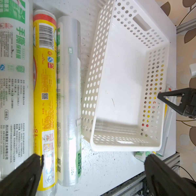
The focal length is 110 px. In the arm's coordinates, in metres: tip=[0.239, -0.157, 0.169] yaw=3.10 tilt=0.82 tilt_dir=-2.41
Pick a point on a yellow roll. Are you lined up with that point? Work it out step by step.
Yellow roll: pixel (44, 101)
Where the gripper would land if it went straight down: (51, 132)
Gap right in the picture ≈ -0.013 m
Gap up in the picture ≈ 0.049 m
Picture right, in the arm's axes = (cos(yaw), sin(yaw)) = (cos(3.10), sin(3.10)) = (-0.999, 0.042)
Picture up, in the arm's axes = (-sin(yaw), cos(yaw)) = (-0.042, -0.999)
Move = gap right × picture right + gap up × picture up = -0.013 × (-0.999, 0.042) + 0.049 × (-0.042, -0.999) = (0.011, -0.049) m
Goal = tip + move = (0.239, -0.157) + (0.011, -0.049) = (0.250, -0.206) m
Length of the move = √(0.011² + (-0.049)²) = 0.050 m
Lined up (within 0.02 m)? 0.050 ≥ 0.02, so no
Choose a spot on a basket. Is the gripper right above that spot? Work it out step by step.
Basket: pixel (122, 85)
Where the gripper would land if it went straight down: (51, 132)
Gap right in the picture ≈ 0.232 m
Gap up in the picture ≈ 0.107 m
Picture right, in the arm's axes = (cos(yaw), sin(yaw)) = (cos(3.10), sin(3.10)) = (-0.999, 0.042)
Picture up, in the arm's axes = (-sin(yaw), cos(yaw)) = (-0.042, -0.999)
Move = gap right × picture right + gap up × picture up = 0.232 × (-0.999, 0.042) + 0.107 × (-0.042, -0.999) = (-0.236, -0.097) m
Goal = tip + move = (0.239, -0.157) + (-0.236, -0.097) = (0.003, -0.254) m
Length of the move = √((-0.236)² + (-0.097)²) = 0.255 m
Lined up (within 0.02 m)? 0.255 ≥ 0.02, so no
